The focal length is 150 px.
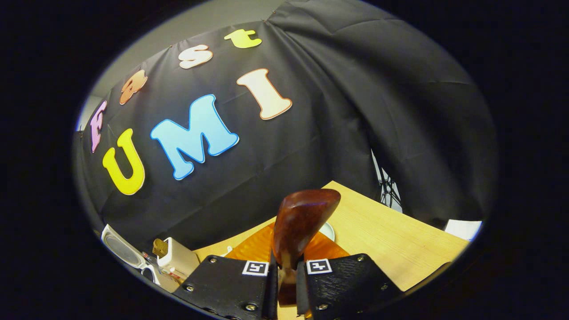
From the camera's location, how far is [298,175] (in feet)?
2.112

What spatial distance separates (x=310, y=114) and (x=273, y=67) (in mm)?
347

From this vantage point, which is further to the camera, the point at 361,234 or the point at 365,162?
the point at 365,162

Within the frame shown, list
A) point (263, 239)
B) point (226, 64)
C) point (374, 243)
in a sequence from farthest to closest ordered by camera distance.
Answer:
point (226, 64) > point (374, 243) > point (263, 239)

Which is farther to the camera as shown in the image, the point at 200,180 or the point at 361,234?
the point at 200,180

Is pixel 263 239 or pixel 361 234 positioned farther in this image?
pixel 361 234

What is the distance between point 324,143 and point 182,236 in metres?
0.898

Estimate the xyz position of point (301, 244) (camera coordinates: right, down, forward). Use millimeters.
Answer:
(9, 52, 68)

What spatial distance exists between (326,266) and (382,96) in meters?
0.645

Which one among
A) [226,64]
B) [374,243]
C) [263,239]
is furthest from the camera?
[226,64]

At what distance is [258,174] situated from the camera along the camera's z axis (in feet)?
1.979

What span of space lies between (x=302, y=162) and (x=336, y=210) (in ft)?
0.985

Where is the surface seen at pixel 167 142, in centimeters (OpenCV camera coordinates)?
(-50.9, -10.1, 45.4)

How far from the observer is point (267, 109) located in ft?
1.930

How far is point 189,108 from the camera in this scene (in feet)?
1.558

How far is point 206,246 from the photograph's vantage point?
536 millimetres

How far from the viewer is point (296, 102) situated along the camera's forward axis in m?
0.610

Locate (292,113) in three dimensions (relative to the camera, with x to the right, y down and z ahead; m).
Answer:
(0.031, -0.258, 0.613)

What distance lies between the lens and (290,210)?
0.062 meters

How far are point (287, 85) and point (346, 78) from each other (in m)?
0.285

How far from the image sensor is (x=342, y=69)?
0.484 metres

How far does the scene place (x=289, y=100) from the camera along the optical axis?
60.7cm
